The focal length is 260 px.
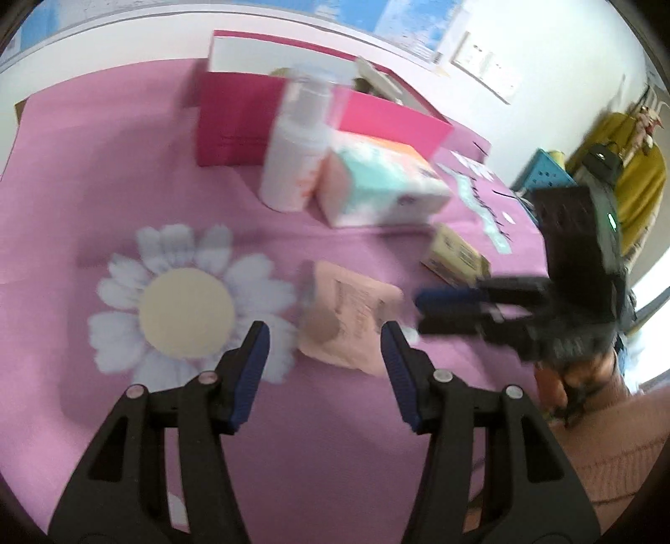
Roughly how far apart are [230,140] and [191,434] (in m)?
0.21

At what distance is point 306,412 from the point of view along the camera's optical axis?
5.08 inches

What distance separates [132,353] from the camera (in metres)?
0.11

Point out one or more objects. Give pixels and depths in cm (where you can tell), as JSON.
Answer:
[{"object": "tissue pack", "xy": [385, 188], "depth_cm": 18.8}, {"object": "daisy-shaped mat", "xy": [186, 309], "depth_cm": 13.7}, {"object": "open pink box", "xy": [235, 121], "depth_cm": 17.9}, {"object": "white pump bottle", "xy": [292, 159], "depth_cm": 16.6}, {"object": "flat peach pack", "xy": [347, 317]}]

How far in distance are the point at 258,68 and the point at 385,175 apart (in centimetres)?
25.2

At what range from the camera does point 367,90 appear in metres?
0.24

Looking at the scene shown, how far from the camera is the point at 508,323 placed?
107 mm

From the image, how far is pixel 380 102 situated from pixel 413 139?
77 mm

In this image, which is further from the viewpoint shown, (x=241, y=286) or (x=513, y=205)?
(x=513, y=205)

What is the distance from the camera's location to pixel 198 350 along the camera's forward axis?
0.417 feet

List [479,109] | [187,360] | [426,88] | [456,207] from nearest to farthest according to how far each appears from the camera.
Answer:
[187,360], [456,207], [426,88], [479,109]

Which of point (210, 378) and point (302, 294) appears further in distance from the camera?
point (302, 294)

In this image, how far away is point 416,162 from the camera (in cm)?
22.7

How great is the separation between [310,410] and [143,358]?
9.9 centimetres

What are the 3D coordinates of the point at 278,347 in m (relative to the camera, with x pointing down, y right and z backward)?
(0.049, -0.028, -0.146)

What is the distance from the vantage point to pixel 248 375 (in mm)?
82

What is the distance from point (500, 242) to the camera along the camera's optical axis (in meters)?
0.32

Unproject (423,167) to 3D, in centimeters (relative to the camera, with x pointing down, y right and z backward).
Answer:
(-9.5, 9.6, -22.7)
